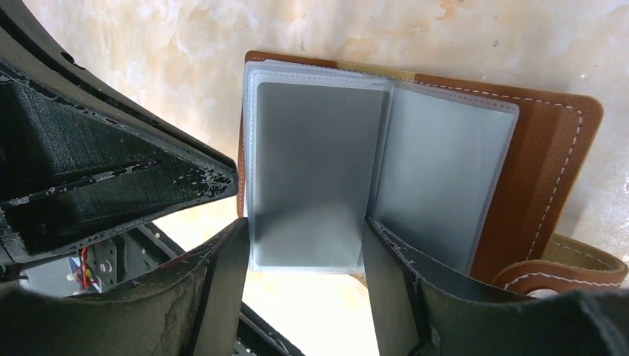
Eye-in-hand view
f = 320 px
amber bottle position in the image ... not in the image
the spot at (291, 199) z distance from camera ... 140 mm
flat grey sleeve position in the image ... (311, 164)
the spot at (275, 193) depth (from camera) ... 138 mm
